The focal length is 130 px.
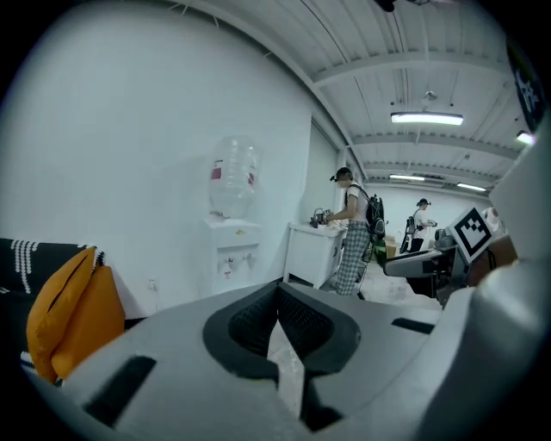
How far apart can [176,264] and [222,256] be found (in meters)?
0.454

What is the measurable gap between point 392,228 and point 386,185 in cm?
168.4

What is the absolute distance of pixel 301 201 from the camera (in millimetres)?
1669

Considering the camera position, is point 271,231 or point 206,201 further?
point 271,231

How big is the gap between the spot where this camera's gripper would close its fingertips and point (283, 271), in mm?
1610

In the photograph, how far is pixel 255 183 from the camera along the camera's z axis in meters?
0.741

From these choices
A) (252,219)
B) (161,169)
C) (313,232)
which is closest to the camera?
(161,169)

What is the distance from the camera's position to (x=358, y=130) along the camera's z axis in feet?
7.693

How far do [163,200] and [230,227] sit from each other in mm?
500

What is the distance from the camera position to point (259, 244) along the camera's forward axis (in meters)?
0.746

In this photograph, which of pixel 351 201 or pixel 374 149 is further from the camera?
pixel 374 149

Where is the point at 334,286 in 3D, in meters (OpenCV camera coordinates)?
(0.780, 0.880, 1.528)

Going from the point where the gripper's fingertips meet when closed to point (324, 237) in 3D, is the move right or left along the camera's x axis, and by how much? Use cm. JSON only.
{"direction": "right", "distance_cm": 48.5}

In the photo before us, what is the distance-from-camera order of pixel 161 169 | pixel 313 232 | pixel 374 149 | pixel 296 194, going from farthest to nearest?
pixel 374 149 → pixel 296 194 → pixel 313 232 → pixel 161 169

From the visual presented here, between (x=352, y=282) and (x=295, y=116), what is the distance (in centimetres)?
214.2

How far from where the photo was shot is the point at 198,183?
31.10 inches

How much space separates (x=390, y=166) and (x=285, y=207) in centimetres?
448.2

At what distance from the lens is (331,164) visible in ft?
8.584

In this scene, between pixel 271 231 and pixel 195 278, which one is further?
pixel 271 231

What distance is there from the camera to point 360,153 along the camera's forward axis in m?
3.315

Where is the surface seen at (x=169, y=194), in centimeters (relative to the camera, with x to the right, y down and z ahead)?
(-65.9, -16.1, 66.8)

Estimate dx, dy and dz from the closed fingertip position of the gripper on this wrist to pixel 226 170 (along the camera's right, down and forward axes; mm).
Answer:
(-260, -308, 516)

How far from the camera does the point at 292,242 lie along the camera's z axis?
1.525 metres

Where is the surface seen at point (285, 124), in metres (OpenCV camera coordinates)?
(0.111, -1.084, 1.276)

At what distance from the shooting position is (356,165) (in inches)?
149.66

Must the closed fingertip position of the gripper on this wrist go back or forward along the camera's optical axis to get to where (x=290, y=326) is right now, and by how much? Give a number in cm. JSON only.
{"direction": "back", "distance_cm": 2.8}

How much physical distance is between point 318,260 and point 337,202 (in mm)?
2076
